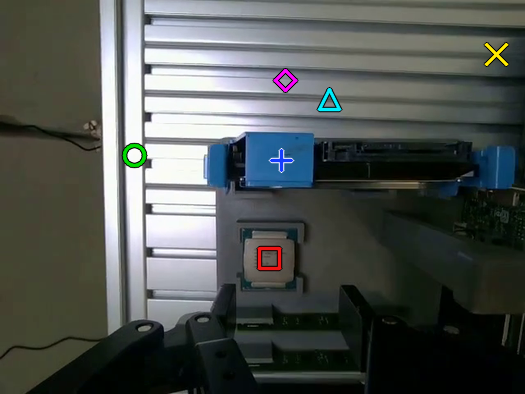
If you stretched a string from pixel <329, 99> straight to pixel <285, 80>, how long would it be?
Around 4.0 centimeters, point to point.
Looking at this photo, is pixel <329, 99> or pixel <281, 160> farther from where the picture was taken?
Pixel <329, 99>.
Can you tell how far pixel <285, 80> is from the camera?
Its depth is about 27.2 centimeters.
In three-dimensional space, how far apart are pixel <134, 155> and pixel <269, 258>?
My estimate is 14.5 centimeters.
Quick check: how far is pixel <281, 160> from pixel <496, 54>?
Best guess: 26.4 centimeters.
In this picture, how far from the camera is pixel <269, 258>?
Approximately 26.6 centimeters.
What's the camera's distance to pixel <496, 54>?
It's roughly 26.9 centimeters from the lens.
